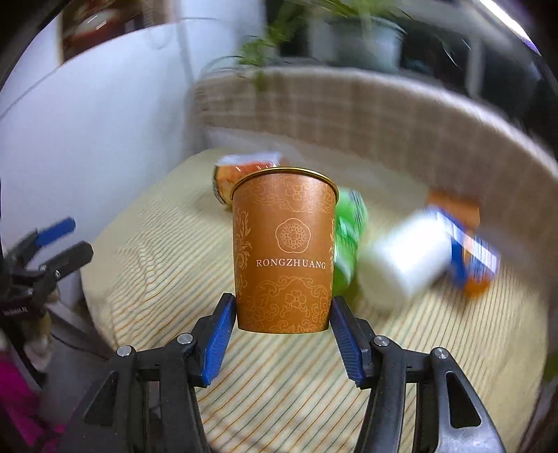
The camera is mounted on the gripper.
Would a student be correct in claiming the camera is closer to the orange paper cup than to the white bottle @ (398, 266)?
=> yes
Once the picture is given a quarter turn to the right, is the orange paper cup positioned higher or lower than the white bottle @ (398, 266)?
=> higher
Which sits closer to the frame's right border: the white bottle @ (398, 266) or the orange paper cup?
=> the white bottle
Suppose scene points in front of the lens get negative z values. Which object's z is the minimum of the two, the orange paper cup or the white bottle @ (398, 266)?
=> the white bottle
